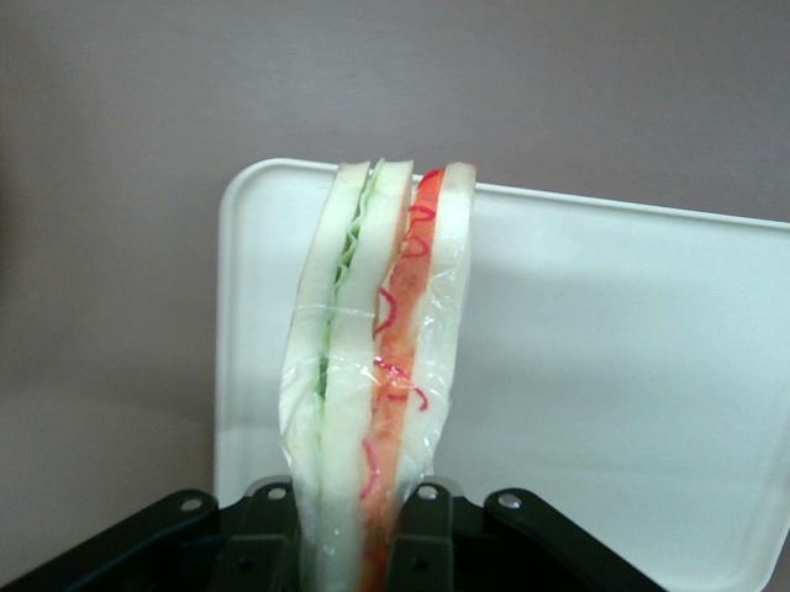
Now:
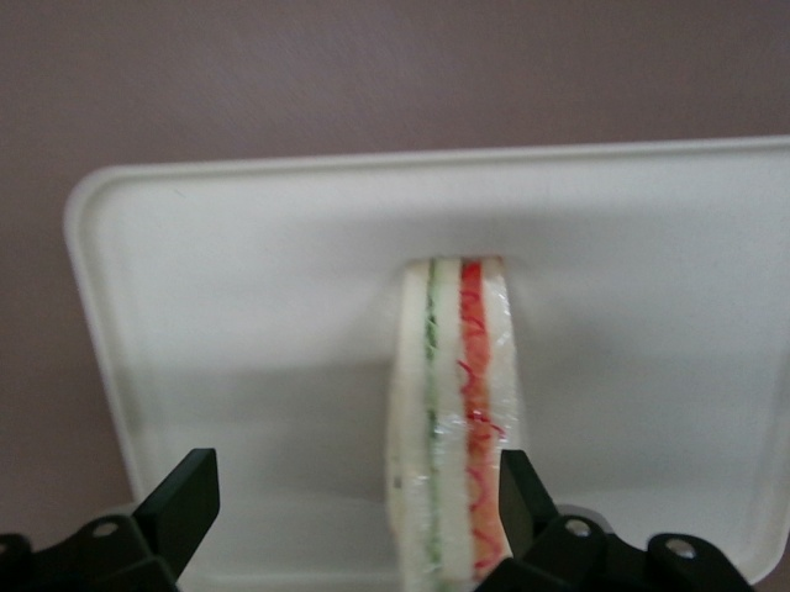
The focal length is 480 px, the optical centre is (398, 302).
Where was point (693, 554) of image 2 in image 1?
on the gripper
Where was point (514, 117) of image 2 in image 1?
[610, 177]
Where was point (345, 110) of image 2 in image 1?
[475, 147]
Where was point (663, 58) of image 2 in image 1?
[734, 151]
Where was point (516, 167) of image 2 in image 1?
[604, 217]
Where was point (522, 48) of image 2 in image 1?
[627, 124]
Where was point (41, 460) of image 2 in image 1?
[127, 409]
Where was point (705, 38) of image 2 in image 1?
[768, 142]
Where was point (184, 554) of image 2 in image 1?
on the gripper
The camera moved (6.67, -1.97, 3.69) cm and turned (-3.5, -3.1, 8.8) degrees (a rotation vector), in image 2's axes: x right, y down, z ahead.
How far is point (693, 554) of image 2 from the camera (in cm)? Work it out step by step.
Match in image 1: it moves with the camera, so can't triangulate
Depth by eye ≈ 9.2 cm
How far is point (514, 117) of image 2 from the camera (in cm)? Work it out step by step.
Match in image 1: (610, 177)
Lens distortion: small
With the camera's turn undone = (610, 177) rotated by (3.5, 3.1, -8.8) degrees = (621, 107)
Disparity in x = 621 - 514 = 107 px
Pixels from centre = 621 - 398 = 223 px
Depth = (focal length × move right - pixels from centre × move ahead) / disparity = (480 × 6.67 - 223 × 3.69) / 107 = (3201.6 - 822.87) / 107 = 2378.73 / 107 = 22.2 cm
